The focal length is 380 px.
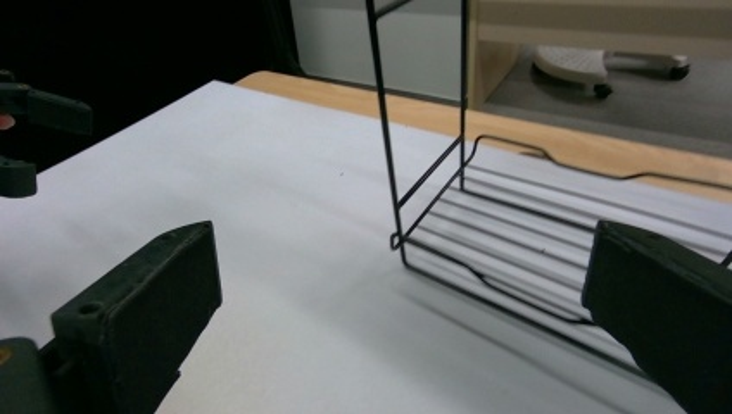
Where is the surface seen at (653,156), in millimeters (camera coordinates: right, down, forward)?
(300, -53, 387)

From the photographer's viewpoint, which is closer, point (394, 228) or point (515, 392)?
point (515, 392)

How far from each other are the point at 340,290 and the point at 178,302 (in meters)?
0.233

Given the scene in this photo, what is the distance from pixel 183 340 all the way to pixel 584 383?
0.782ft

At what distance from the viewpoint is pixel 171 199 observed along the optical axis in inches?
16.74

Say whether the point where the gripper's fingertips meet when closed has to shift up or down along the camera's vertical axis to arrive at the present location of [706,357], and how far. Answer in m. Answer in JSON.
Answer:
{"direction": "down", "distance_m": 0.020}

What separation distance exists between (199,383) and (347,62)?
66.78 inches

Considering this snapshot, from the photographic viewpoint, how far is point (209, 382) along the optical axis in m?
0.259

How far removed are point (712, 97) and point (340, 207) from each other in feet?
5.903

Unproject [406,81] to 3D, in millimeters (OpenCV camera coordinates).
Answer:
(183, -555, 1666)

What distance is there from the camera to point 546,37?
1278mm

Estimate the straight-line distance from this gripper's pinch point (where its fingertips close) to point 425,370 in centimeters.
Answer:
16.9

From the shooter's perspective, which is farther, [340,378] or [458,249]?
[458,249]

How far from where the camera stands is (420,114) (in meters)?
0.523

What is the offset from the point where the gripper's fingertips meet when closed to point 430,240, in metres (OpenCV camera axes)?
(0.048, 0.023, 0.213)

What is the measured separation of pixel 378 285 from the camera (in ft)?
0.978

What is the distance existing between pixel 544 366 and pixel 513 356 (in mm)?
19

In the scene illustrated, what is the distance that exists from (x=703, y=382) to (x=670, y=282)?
1.7 centimetres

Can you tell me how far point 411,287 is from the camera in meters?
0.293

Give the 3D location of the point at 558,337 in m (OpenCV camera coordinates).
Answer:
(0.127, 0.086, 0.246)

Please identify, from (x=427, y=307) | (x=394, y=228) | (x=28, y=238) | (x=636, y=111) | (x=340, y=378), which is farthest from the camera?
(x=636, y=111)

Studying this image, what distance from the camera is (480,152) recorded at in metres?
0.406

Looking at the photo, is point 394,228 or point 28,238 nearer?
point 394,228

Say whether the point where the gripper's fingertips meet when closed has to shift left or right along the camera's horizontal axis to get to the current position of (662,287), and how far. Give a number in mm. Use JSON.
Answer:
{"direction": "right", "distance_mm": 48}

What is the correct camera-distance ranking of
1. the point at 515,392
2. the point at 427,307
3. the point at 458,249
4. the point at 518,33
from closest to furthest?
the point at 515,392
the point at 427,307
the point at 458,249
the point at 518,33

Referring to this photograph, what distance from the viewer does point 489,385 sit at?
23.1 centimetres

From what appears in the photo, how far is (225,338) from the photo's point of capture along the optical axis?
28.2 cm
